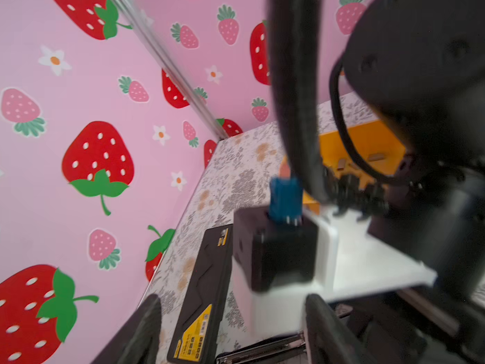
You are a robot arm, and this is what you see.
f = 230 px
required TCP move to reach the yellow label at (189,346): 7.2 cm to the left, 33.0 cm down, 16.6 cm forward
